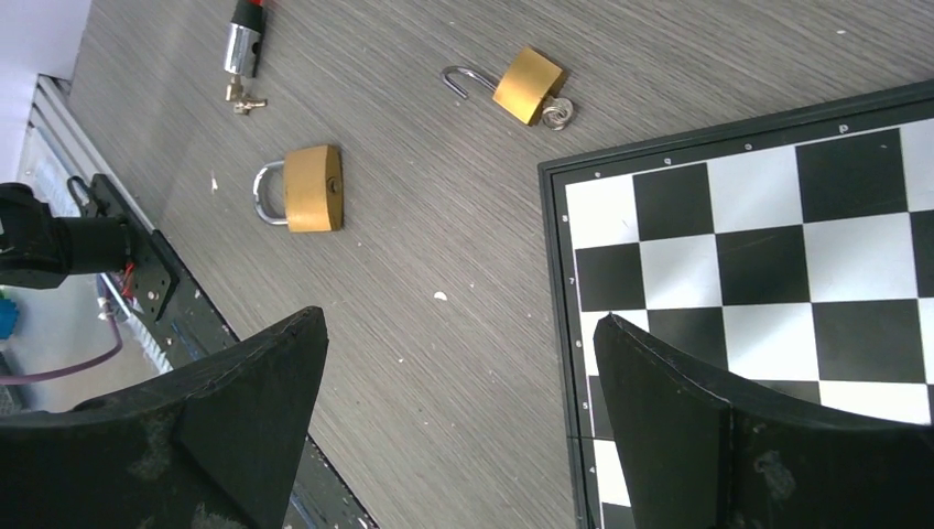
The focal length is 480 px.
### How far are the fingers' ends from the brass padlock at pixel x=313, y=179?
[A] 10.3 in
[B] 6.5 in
[A]

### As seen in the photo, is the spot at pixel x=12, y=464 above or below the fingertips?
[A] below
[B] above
[A]

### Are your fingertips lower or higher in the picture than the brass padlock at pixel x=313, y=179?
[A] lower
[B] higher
[A]

